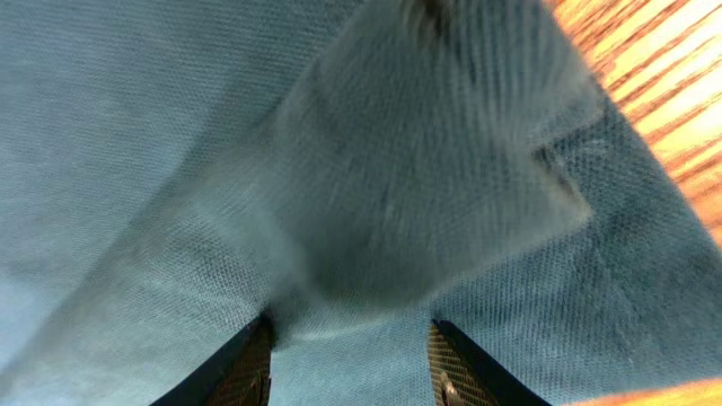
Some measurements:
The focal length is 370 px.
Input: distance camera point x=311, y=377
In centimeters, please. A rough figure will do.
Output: 13 centimeters from the camera.
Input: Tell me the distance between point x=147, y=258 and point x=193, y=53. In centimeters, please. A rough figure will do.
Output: ~6 centimeters
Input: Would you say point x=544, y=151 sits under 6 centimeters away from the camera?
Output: No.
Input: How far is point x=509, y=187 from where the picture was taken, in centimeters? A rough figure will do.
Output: Looks like 8 centimeters.
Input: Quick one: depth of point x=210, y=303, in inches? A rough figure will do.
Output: Depth: 4 inches.
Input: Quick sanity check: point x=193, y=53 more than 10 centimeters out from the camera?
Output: No.
